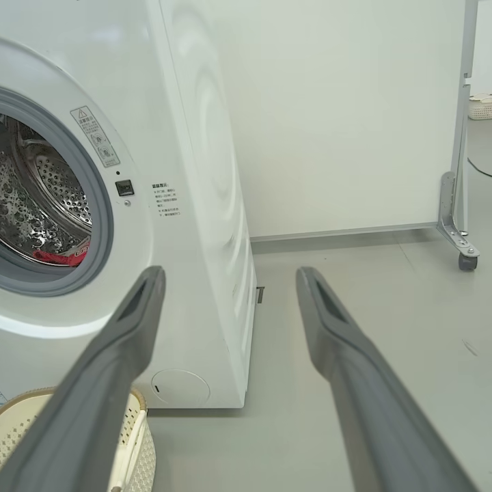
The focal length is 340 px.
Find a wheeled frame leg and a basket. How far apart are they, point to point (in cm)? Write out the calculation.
Wheeled frame leg: pixel (467, 260), depth ≈ 88.1 cm
Basket: pixel (133, 469), depth ≈ 43.5 cm
Offset across the image ≈ 82.2 cm
Depth offset = 88.1 − 43.5 = 44.6 cm
Distance = √(offset across the image² + depth offset²) = √(82.2² + 44.6²) = 93.5 cm
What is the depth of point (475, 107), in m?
2.09
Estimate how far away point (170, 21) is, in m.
0.38
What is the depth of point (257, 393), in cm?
68.7
